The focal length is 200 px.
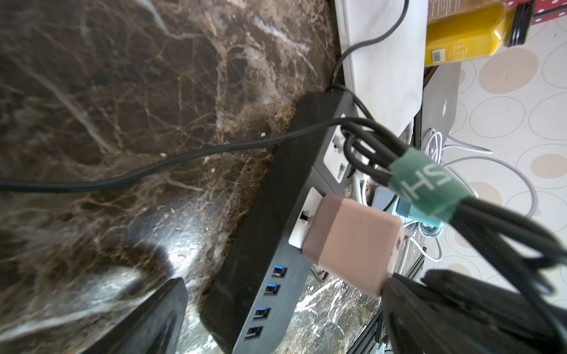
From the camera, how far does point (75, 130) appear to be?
0.070m

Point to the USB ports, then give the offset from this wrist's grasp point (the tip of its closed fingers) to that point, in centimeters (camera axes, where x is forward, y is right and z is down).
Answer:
(271,288), offset (2.0, -0.6, 1.0)

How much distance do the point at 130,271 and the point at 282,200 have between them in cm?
7.9

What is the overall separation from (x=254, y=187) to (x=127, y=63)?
0.083m

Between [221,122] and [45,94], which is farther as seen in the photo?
[221,122]

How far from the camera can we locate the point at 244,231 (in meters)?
0.122

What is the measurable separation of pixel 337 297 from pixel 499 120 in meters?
0.680

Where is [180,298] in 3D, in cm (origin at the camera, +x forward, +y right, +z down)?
(9.1, -4.6, 5.3)

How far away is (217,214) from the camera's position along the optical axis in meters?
0.114

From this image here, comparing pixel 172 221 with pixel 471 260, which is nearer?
pixel 172 221

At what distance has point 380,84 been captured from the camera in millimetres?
191

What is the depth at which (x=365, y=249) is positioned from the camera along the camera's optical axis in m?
0.104

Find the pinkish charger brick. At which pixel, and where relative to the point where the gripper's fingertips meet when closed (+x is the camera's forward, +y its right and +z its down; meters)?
[353,242], offset (0.013, 0.040, -0.017)

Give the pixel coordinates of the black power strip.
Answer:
(276, 198)

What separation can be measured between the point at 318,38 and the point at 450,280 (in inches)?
6.08

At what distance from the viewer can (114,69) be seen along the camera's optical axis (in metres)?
0.075

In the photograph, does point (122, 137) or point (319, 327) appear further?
point (319, 327)

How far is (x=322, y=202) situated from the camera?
12.7 centimetres

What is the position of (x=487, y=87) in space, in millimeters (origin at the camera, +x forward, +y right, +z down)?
(560, 586, -236)

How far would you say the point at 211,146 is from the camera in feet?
0.344
